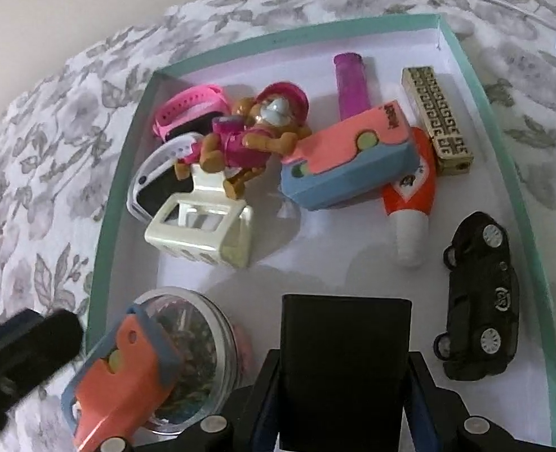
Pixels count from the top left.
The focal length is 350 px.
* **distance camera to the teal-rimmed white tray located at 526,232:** 127 millimeters.
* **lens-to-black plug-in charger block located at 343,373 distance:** 97 millimeters.
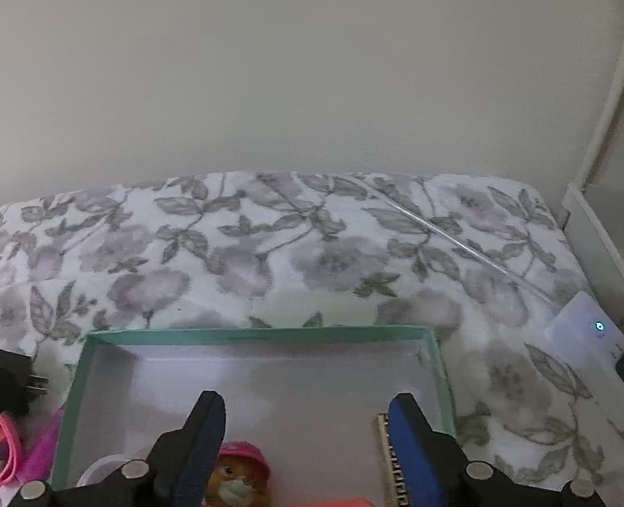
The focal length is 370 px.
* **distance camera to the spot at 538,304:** 270 millimeters.
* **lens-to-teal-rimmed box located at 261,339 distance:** 225 millimeters.
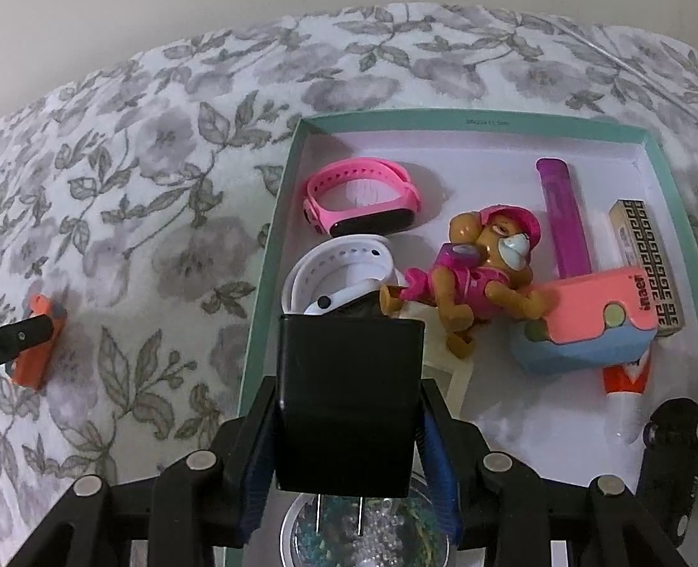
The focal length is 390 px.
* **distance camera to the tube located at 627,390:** 140 millimeters.
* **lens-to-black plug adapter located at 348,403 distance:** 102 millimeters.
